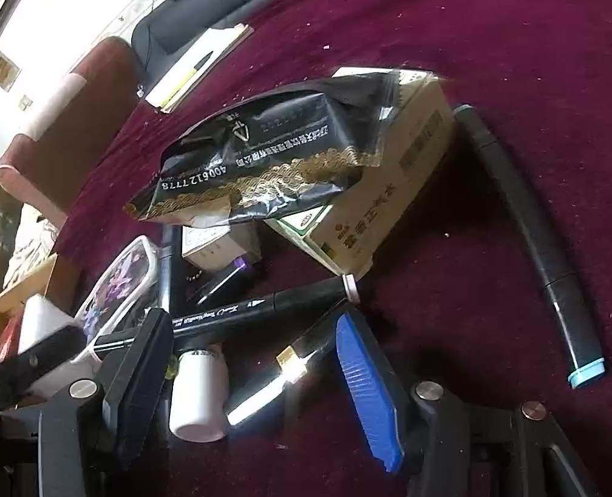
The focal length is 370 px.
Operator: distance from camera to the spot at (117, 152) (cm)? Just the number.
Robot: 53.2
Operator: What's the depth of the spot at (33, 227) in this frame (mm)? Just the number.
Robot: 2130
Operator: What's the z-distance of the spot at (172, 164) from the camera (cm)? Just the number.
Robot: 16.4
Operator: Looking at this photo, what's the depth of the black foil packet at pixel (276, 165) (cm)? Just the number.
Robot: 14.4
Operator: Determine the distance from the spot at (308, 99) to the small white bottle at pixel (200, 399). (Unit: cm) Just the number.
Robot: 13.4
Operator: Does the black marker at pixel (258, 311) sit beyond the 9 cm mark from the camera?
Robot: yes
